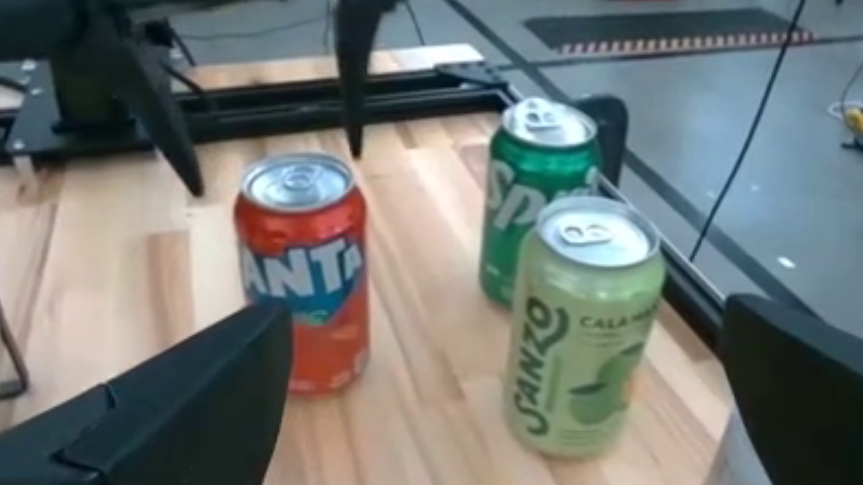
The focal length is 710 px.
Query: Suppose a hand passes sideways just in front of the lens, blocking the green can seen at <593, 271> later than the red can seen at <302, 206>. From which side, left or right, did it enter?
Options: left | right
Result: left
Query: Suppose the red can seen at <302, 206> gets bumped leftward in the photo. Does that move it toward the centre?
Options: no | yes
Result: no
